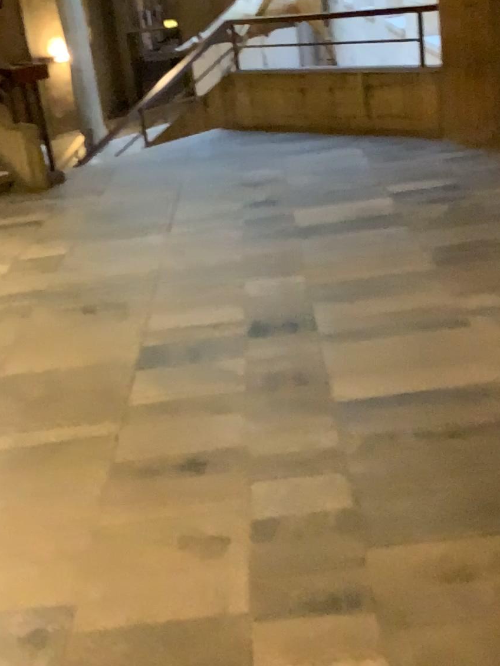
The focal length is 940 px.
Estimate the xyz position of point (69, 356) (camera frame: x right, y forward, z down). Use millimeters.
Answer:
(-773, 4052, 104)

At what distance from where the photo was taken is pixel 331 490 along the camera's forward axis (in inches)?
110

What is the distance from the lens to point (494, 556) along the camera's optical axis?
94.5 inches

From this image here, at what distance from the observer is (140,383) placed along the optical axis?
12.1 ft

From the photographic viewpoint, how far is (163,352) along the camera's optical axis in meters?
3.94

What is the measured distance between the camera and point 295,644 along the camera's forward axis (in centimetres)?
221

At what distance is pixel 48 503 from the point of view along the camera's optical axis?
116 inches

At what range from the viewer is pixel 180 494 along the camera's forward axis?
2895mm

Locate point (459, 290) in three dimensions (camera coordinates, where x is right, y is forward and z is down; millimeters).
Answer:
(907, 4108, -183)

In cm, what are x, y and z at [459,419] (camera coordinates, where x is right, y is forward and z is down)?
(68, 308, 28)

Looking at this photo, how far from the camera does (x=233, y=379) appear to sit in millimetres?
3607

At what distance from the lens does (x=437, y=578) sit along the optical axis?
2.35m
